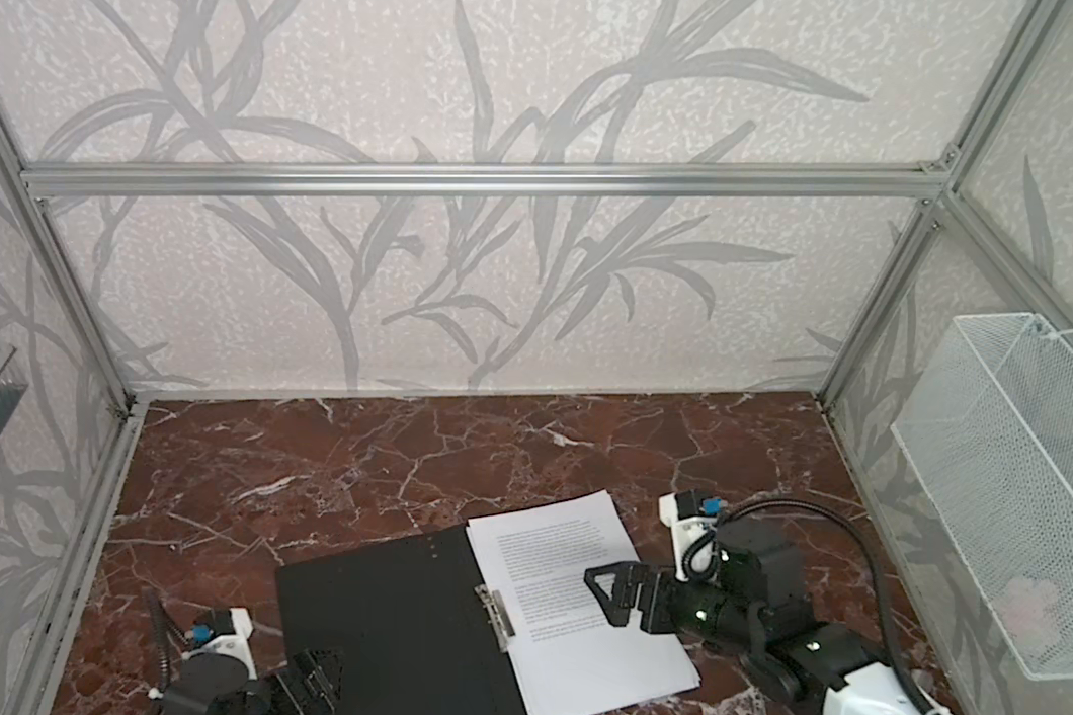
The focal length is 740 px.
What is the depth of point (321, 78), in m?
0.886
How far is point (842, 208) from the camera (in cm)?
103.2
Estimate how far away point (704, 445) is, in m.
1.173
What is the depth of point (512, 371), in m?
1.245
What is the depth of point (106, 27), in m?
0.837
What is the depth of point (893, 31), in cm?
85.4
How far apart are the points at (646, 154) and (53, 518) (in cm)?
96.7
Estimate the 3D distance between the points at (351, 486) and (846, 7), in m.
0.855
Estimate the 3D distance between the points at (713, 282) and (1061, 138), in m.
0.416
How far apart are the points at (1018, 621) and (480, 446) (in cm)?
69.8
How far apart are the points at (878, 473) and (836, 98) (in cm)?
57.2
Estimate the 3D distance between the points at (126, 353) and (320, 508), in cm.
42.8
